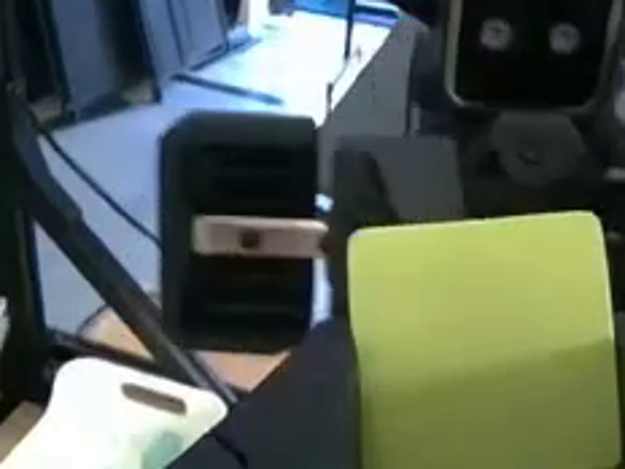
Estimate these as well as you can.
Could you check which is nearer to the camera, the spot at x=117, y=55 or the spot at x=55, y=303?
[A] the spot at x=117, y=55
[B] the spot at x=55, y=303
B
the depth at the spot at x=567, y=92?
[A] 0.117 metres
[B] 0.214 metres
B
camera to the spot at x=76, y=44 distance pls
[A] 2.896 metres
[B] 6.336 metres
A
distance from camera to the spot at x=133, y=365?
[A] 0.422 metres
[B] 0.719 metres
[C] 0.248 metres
B
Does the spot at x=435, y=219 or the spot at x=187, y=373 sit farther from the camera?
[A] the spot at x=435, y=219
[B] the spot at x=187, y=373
B
